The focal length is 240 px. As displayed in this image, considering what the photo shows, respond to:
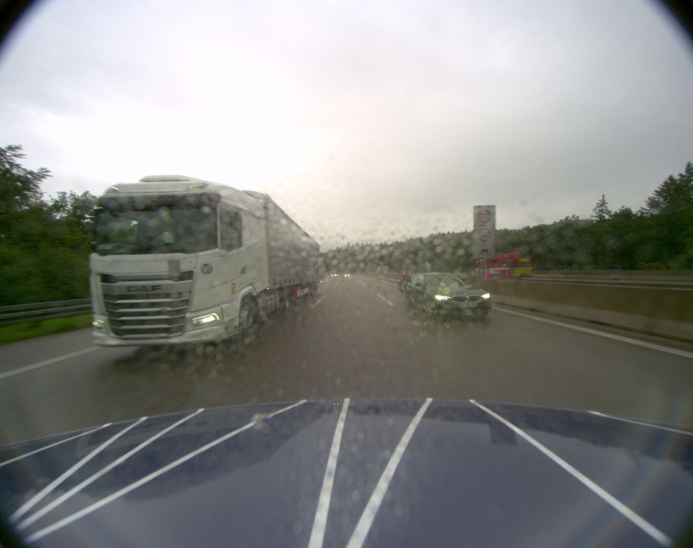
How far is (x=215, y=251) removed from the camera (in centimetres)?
469

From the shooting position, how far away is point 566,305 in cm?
741

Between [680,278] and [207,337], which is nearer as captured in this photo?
[207,337]

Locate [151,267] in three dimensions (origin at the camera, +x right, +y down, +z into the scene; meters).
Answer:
(-3.61, -0.17, 4.47)

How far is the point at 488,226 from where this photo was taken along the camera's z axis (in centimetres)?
1324

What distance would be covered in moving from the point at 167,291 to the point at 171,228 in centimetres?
253

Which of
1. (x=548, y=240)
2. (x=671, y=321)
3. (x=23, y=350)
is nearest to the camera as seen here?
(x=671, y=321)

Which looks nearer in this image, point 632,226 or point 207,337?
point 207,337

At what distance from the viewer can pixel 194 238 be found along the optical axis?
684cm

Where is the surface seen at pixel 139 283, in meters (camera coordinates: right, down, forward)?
(-3.78, 0.12, 4.43)

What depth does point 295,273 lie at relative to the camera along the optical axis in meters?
11.1

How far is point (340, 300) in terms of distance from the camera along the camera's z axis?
14.5m

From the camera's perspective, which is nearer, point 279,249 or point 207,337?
point 207,337

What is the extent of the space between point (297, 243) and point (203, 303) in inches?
289

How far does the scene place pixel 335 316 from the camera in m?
9.36

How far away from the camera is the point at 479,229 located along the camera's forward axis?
13.2 m

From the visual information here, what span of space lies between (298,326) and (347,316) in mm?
2093

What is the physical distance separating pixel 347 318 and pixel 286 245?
12.2ft

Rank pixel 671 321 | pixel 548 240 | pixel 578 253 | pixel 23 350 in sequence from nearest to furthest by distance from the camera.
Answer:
pixel 671 321 < pixel 23 350 < pixel 578 253 < pixel 548 240

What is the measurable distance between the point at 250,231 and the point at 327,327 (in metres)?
3.55

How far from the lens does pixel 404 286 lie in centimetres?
1154

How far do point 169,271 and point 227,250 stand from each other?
1.30 m

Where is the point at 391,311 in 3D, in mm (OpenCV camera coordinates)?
(1851, 1472, 10372)
